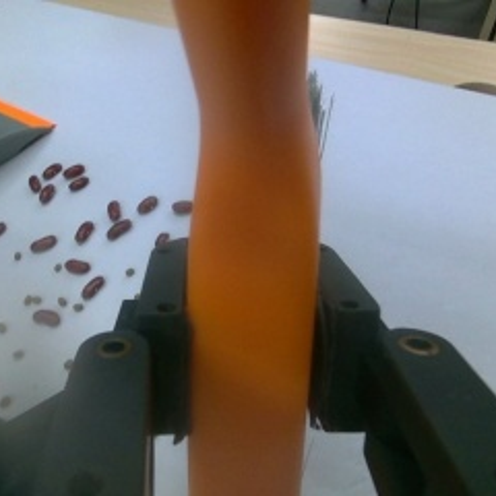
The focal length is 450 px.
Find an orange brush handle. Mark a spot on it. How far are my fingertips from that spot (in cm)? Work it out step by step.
Where the fingertips would meet: pixel (233, 273), depth ≈ 11.2 cm
Orange brush handle: pixel (251, 282), depth ≈ 7.7 cm
Ahead = object depth − fingertip depth = 7.7 − 11.2 = -3.5 cm
Right of the fingertips ≈ 0.0 cm
Down from the fingertips ≈ 0.0 cm
Total distance = √(ahead² + right² + down²) = √((-3.5)² + 0.0² + 0.0²) = 3.5 cm
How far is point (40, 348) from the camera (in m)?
0.245
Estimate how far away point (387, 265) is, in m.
0.242
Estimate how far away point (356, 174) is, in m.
0.285
